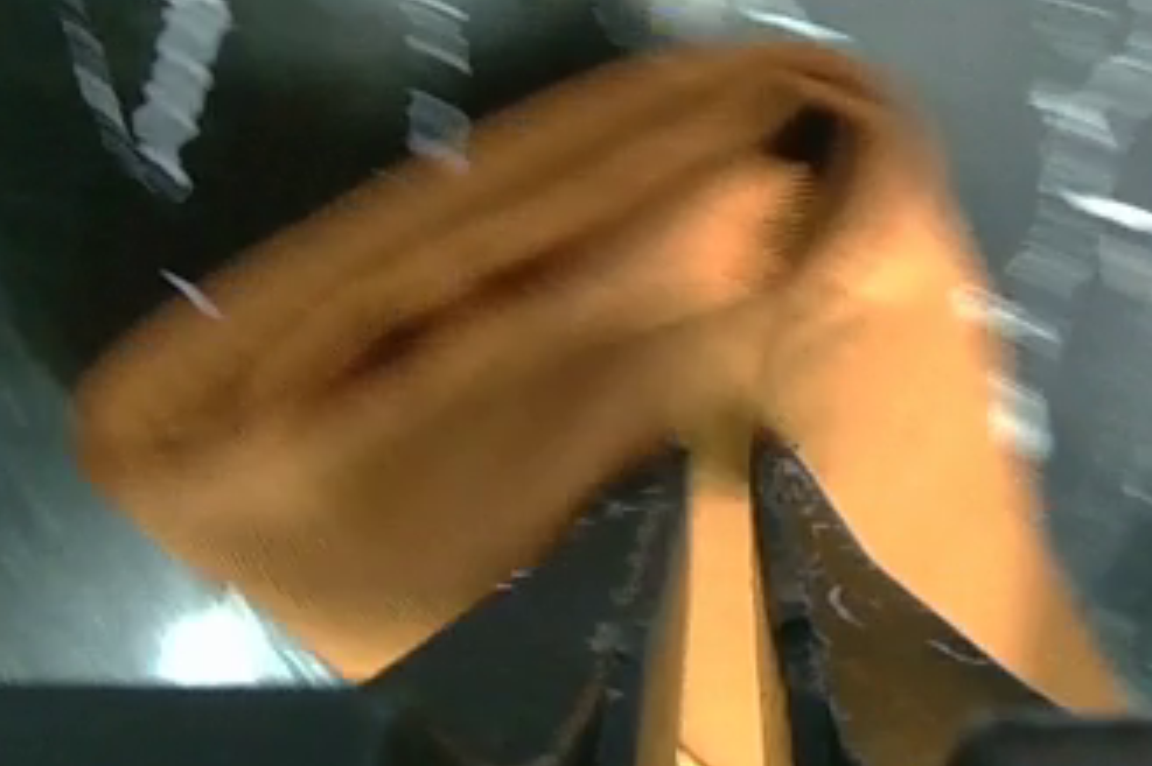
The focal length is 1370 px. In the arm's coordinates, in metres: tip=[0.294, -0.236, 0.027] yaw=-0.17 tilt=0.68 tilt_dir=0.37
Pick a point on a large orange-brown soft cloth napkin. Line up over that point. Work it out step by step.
Large orange-brown soft cloth napkin: at (702, 250)
Where the gripper would land: (723, 476)
Error right in the image ≈ -0.004 m
Error up in the image ≈ 0.032 m
Image right, in the arm's axes = (cos(yaw), sin(yaw)) = (cos(-0.17), sin(-0.17)) = (0.986, -0.169)
Image up, in the arm's axes = (-sin(yaw), cos(yaw)) = (0.169, 0.986)
Move = error right × image right + error up × image up = -0.004 × (0.986, -0.169) + 0.032 × (0.169, 0.986) = (0.001, 0.032) m
Target = tip + move = (0.294, -0.236) + (0.001, 0.032) = (0.295, -0.204) m
Length of the move = √(0.001² + 0.032²) = 0.032 m
Lined up to begin with (within 0.02 m)? 0.032 ≥ 0.02, so no
